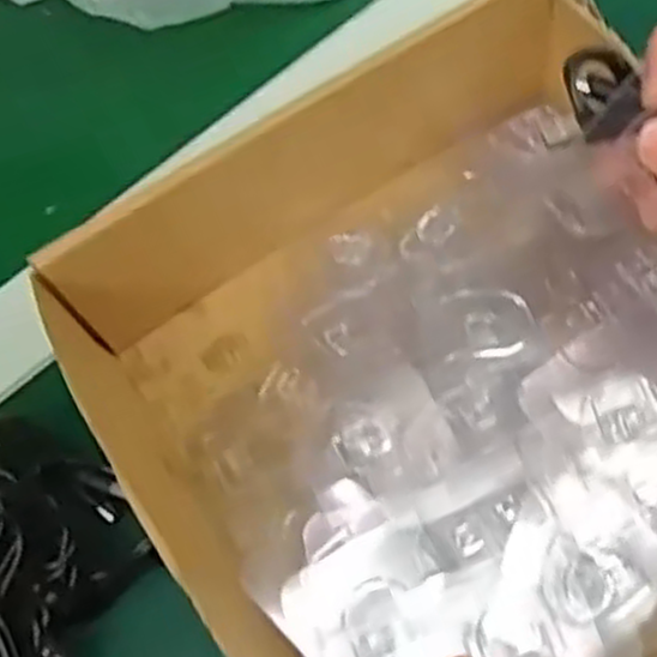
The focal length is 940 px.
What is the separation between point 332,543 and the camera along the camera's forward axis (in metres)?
0.34

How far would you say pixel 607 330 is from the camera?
35.5cm

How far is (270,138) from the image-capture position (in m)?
0.40

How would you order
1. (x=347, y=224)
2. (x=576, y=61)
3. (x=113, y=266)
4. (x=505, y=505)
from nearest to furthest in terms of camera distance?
(x=576, y=61) → (x=505, y=505) → (x=113, y=266) → (x=347, y=224)

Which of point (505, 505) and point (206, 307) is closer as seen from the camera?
point (505, 505)

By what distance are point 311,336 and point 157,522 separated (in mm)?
107

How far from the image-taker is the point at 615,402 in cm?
34.3

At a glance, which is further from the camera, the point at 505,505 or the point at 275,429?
the point at 275,429

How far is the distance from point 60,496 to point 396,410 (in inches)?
5.18

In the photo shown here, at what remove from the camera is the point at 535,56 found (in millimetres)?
392

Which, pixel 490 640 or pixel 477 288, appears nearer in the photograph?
pixel 490 640

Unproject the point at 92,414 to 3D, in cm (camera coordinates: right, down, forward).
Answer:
(-7.9, 3.0, 32.7)

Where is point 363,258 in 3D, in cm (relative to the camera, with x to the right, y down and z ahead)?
(1.5, -2.7, 38.4)

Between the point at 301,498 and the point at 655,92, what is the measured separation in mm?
190

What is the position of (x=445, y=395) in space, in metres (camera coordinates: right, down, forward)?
(0.045, 0.026, 0.359)

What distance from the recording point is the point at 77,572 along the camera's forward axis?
0.35 metres

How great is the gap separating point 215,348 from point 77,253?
0.07m

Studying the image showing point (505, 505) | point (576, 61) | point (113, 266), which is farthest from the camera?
point (113, 266)

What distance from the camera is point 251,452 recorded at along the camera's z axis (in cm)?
38.1

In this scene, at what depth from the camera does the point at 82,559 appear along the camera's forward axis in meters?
0.36

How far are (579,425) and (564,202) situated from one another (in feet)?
0.31

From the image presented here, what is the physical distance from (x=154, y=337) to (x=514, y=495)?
0.17 m

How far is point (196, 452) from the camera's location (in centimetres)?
38.5
